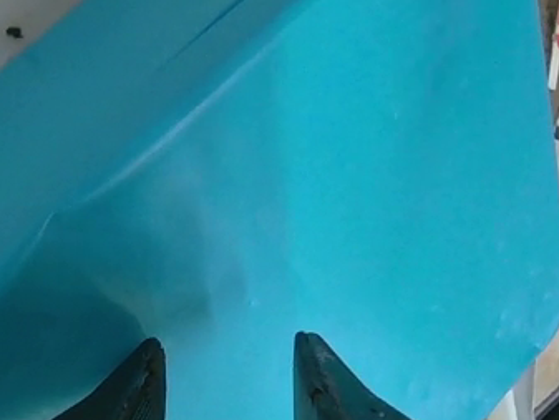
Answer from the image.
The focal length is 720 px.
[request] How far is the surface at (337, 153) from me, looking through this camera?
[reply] I'd say 6 inches.
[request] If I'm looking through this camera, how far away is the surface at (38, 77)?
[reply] About 6 inches from the camera.
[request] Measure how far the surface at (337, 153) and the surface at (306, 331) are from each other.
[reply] Somewhere around 2 inches.
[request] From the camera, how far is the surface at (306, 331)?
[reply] That's 7 inches.
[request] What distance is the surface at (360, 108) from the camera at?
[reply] 6 inches from the camera.
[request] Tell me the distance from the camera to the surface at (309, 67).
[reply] Maybe 6 inches.
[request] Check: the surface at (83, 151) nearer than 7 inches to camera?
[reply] yes
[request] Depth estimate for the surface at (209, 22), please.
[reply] 6 inches or so.
